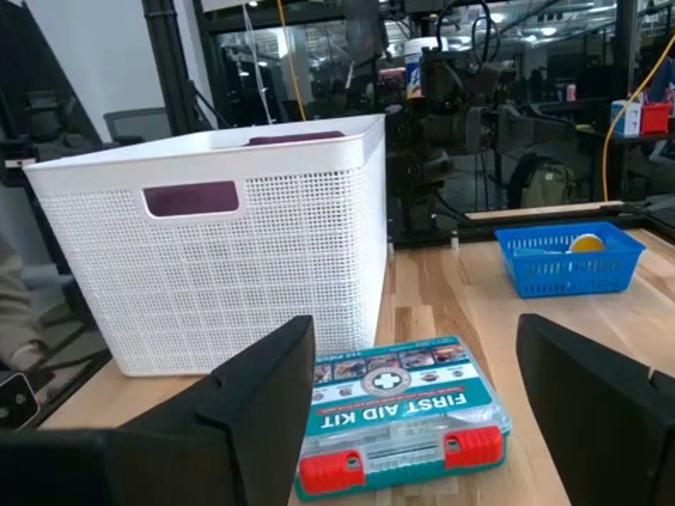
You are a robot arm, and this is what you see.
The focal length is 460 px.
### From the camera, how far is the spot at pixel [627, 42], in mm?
3109 mm.

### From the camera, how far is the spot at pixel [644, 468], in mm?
61 mm.

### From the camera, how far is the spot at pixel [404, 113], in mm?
677 mm.

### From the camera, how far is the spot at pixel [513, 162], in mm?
3819 mm.

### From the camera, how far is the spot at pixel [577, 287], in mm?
510 mm.

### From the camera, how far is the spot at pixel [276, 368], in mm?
78 mm.

